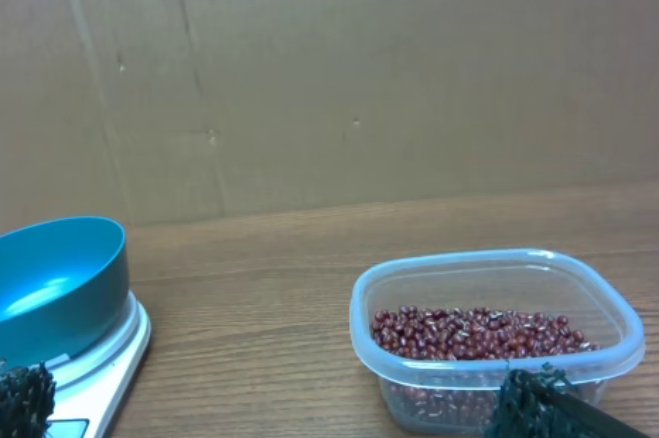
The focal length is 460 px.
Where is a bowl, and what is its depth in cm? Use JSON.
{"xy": [57, 260], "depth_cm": 44.4}
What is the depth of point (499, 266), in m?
0.329
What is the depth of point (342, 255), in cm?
50.8
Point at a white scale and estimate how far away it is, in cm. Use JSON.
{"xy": [94, 375], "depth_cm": 35.2}
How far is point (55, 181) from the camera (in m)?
0.670
